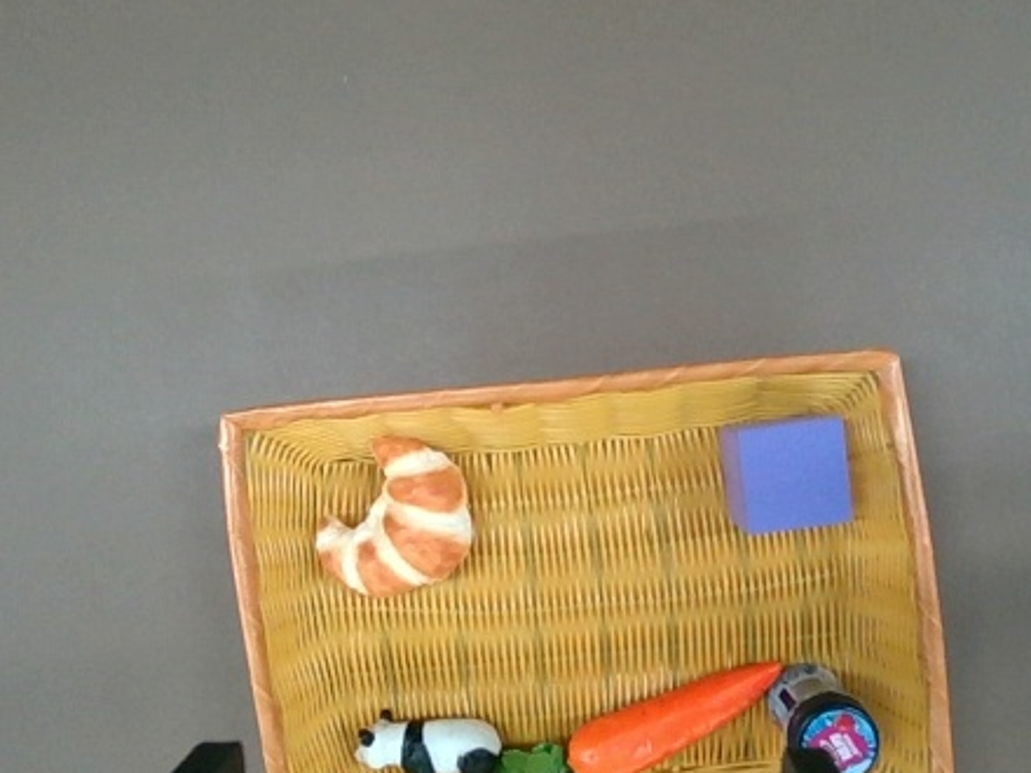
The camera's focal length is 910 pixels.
Could you tell me whether the purple cube at (788,464) would fit into a gap 3.5 centimetres wide? Answer yes or no. -> No.
How much distance lies between the toy croissant at (413,535) and the purple cube at (788,464), point to point? Round it. Say it as you would aloud. -> Twenty-two centimetres.
